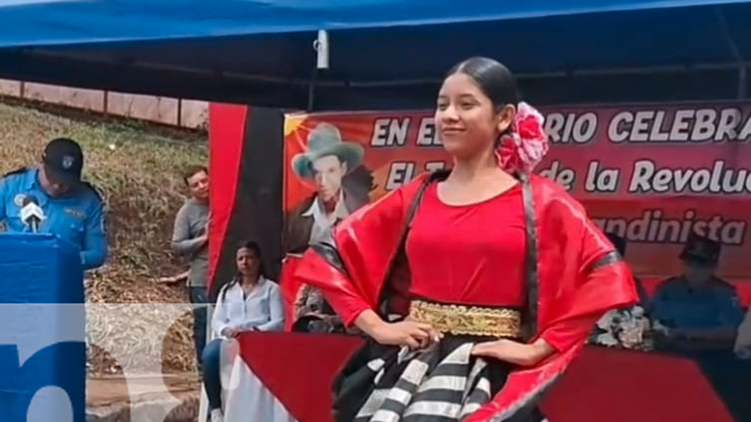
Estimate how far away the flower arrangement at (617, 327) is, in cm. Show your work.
Endpoints: (589, 338), (653, 338)
Physical size ≈ 32.2 cm
Apparent size = 653 - 589 = 64 px
Focal length ≈ 1500 px
Distance = focal length × physical size / apparent size = 1500 × 32.2 / 64 = 754.7 cm
